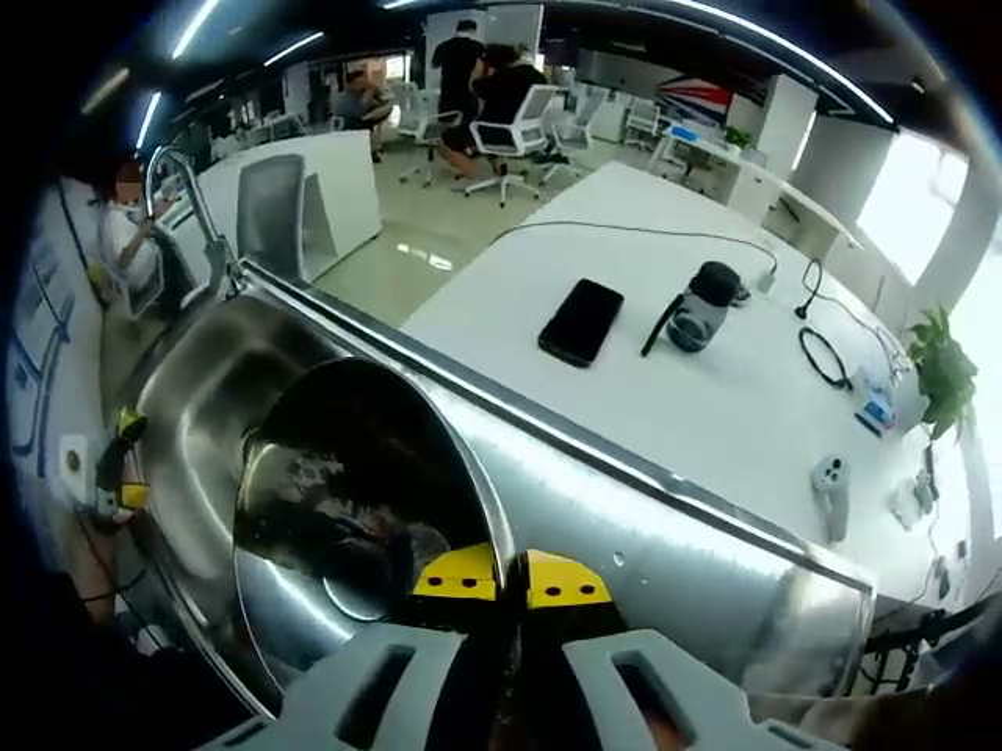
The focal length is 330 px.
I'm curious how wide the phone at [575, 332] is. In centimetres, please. 7.3cm
